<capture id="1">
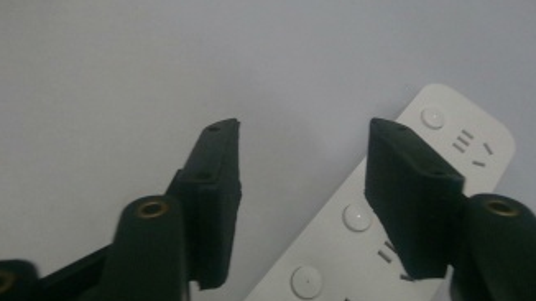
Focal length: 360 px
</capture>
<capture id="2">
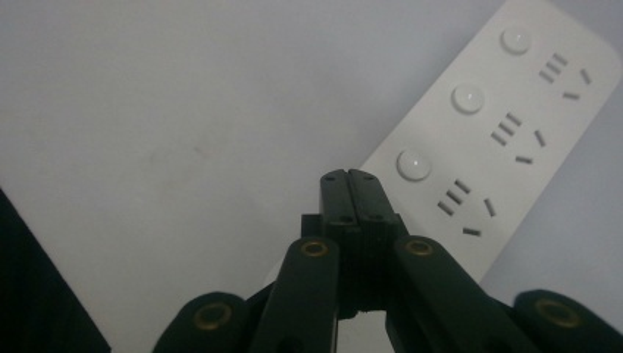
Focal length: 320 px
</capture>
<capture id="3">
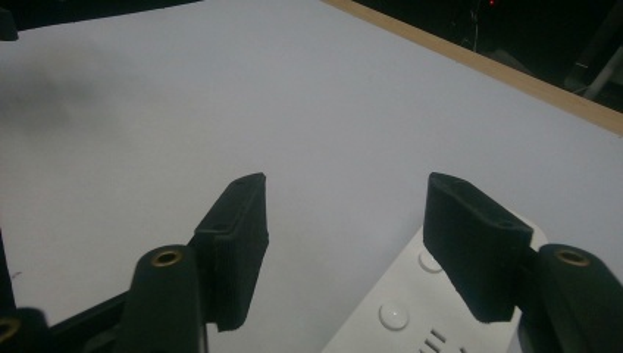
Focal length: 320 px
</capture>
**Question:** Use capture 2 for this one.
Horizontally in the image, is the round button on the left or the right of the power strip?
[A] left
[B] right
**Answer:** A

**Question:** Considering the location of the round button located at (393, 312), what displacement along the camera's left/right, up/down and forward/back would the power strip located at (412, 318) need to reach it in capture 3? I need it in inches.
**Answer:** 0.4 in left, 0.1 in up and 0.0 in forward.

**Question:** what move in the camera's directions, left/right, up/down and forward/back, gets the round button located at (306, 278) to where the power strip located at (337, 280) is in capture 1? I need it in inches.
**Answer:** 0.6 in right, 0.1 in down and 0.1 in forward.

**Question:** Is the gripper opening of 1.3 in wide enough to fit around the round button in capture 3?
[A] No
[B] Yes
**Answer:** B

